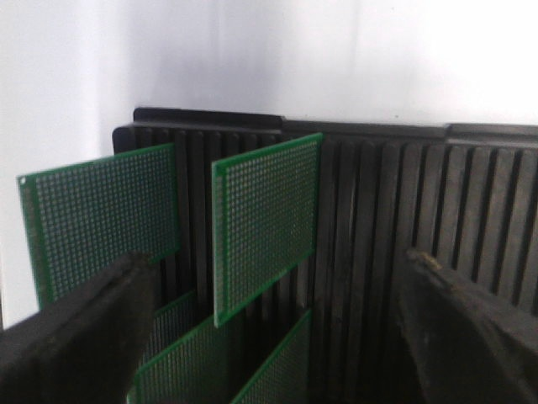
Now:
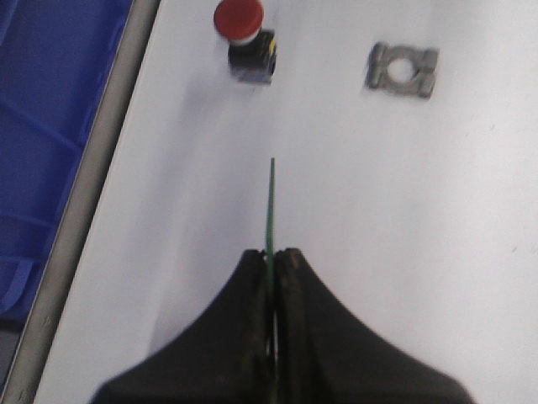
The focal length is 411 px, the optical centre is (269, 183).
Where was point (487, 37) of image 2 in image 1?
out of view
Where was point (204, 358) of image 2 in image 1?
on the gripper
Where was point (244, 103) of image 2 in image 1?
out of view
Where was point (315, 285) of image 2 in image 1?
on the gripper
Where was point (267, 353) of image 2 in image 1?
on the gripper
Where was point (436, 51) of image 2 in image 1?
out of view
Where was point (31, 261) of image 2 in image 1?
out of view
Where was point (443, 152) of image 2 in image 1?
out of view
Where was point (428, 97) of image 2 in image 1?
out of view
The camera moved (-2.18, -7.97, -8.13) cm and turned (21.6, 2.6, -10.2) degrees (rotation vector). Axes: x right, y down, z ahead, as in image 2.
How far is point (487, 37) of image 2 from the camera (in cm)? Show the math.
Same point in image 1: out of view, so can't triangulate
Depth ≈ 34.7 cm
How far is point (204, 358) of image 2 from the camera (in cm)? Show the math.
Same point in image 1: it moves with the camera, so can't triangulate
Depth ≈ 6.4 cm
